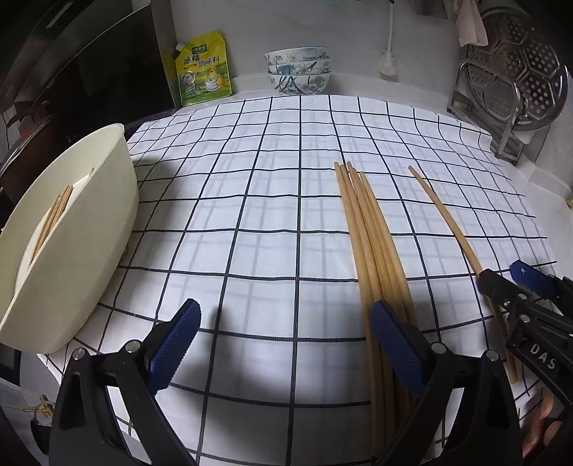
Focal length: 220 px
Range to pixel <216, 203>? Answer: Somewhere near 18.5cm.
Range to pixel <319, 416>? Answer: Somewhere near 8.7cm.
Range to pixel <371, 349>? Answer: Somewhere near 10.7cm.
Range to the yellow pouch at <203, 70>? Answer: Somewhere near 35.4cm.
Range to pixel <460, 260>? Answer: Somewhere near 13.6cm.
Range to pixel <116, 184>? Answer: Somewhere near 12.8cm.
